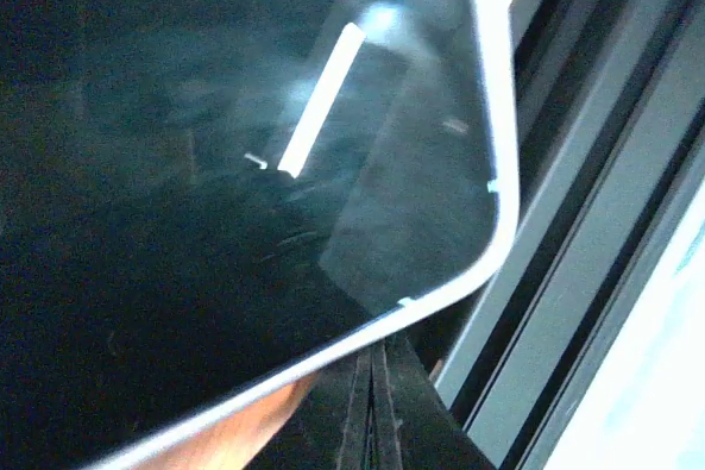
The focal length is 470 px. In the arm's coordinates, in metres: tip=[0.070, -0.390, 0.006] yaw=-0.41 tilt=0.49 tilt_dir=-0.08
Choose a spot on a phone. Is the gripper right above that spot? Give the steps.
Phone: at (225, 196)
Going straight down, the gripper lands at: (370, 356)
Offset right in the image ≈ -0.023 m
Offset up in the image ≈ 0.033 m
Image right, in the arm's axes = (cos(yaw), sin(yaw)) = (cos(-0.41), sin(-0.41)) = (0.917, -0.399)
Image up, in the arm's axes = (-sin(yaw), cos(yaw)) = (0.399, 0.917)
Move = offset right * image right + offset up * image up = -0.023 * (0.917, -0.399) + 0.033 * (0.399, 0.917) = (-0.008, 0.039) m
Goal = tip + move = (0.070, -0.390) + (-0.008, 0.039) = (0.062, -0.351) m
Length of the move = sqrt((-0.008)^2 + 0.039^2) = 0.040 m
Lined up (within 0.02 m)? 0.040 >= 0.02, so no
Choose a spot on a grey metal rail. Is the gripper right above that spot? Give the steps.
Grey metal rail: at (629, 173)
Going straight down, the gripper lands at: (370, 356)
Offset right in the image ≈ 0.071 m
Offset up in the image ≈ 0.031 m
Image right, in the arm's axes = (cos(yaw), sin(yaw)) = (cos(-0.41), sin(-0.41)) = (0.917, -0.399)
Image up, in the arm's axes = (-sin(yaw), cos(yaw)) = (0.399, 0.917)
Move = offset right * image right + offset up * image up = 0.071 * (0.917, -0.399) + 0.031 * (0.399, 0.917) = (0.077, 0.000) m
Goal = tip + move = (0.070, -0.390) + (0.077, 0.000) = (0.147, -0.390) m
Length of the move = sqrt(0.077^2 + 0.000^2) = 0.077 m
Lined up (within 0.02 m)? 0.077 >= 0.02, so no
